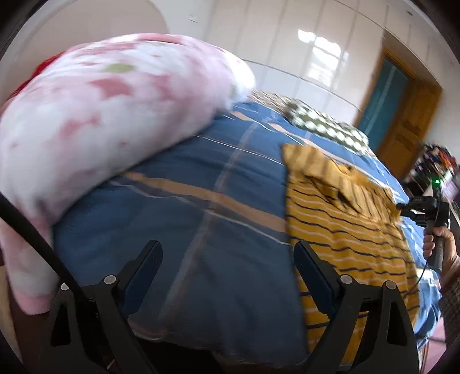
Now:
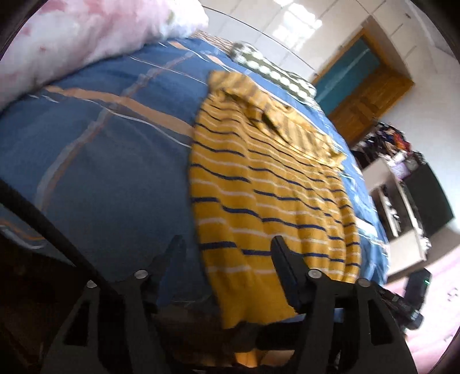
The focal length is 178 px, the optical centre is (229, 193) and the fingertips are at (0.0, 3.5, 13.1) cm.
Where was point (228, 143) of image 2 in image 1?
[318, 235]
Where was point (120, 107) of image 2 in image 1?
[218, 206]
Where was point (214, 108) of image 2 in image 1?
[297, 192]
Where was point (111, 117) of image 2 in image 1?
[216, 221]
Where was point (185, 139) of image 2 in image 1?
[283, 237]
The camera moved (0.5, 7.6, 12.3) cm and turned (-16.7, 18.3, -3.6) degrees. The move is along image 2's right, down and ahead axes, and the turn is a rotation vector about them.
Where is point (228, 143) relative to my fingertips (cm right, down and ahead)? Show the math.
Match in image 1: (318, 235)
Lens distortion: too large to triangulate
Depth ≈ 25.7 cm
Right of the camera ≈ -0.1 cm
Down from the camera ≈ -7.4 cm
From the fingertips = (right, down, depth) − fingertips = (-0.1, -7.4, 25.7) − (0.0, 3.5, 13.1) = (-0.1, -10.9, 12.6) cm
Is that point where the fingertips would close? no
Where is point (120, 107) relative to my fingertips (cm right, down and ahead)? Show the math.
Match in image 1: (218, 206)
Lens distortion: too large to triangulate
Depth ≈ 21.9 cm
Right of the camera ≈ -17.3 cm
Down from the camera ≈ -13.7 cm
From the fingertips = (right, down, depth) − fingertips = (-17.3, -13.7, 21.9) − (0.0, 3.5, 13.1) = (-17.3, -17.2, 8.8) cm
Is that point where the fingertips would close? no
